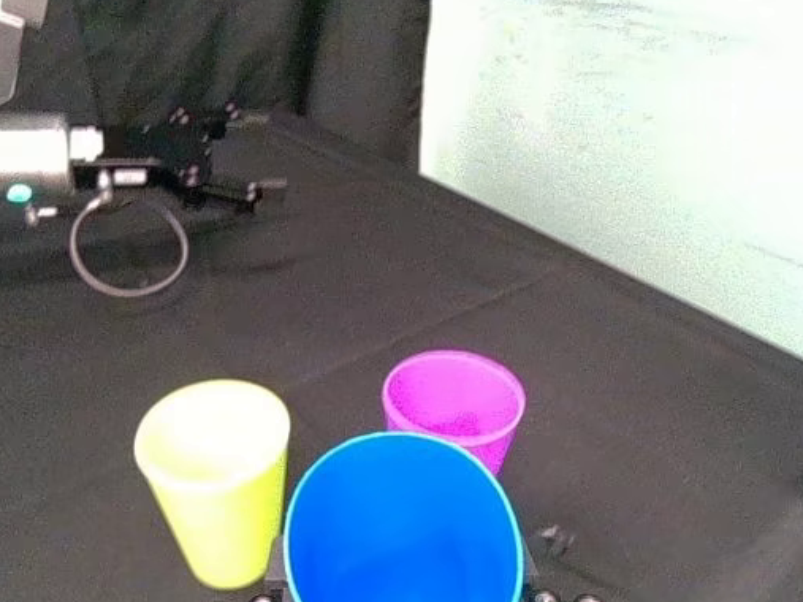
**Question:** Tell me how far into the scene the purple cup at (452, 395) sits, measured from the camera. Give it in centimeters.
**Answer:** Around 32.2 cm.

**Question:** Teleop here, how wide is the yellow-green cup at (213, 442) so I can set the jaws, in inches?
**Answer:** About 2.1 in, judging by the image.

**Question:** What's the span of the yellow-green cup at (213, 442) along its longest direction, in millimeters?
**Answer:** Roughly 97 mm.

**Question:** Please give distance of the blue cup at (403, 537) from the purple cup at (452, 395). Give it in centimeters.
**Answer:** Somewhere around 14.2 cm.

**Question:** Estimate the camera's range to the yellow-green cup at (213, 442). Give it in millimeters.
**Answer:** About 285 mm.

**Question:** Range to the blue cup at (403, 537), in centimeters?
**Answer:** It's 18.9 cm away.

